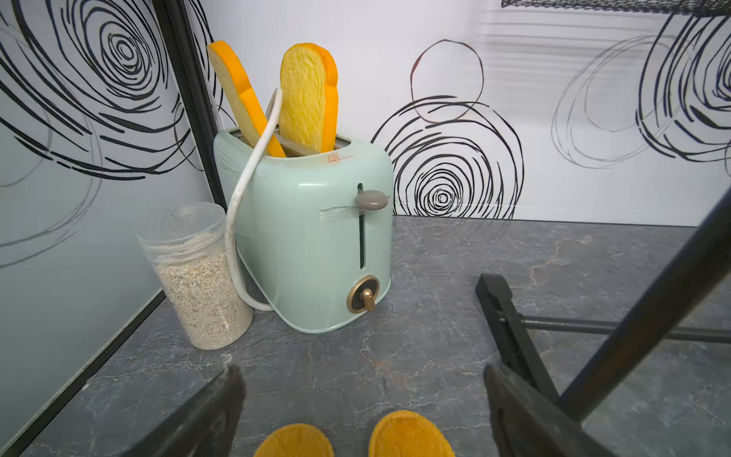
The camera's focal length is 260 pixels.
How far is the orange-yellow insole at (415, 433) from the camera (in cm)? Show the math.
Physical size ≈ 5.2 cm
Edges: (372, 433), (441, 433)
Size in pixels = 441 - 372 = 69 px
Distance = focal length * physical size / size in pixels = 260 * 5.2 / 69 = 19.6 cm
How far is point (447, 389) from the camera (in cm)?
22.4
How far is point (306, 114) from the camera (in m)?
0.274
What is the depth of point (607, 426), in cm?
20.4
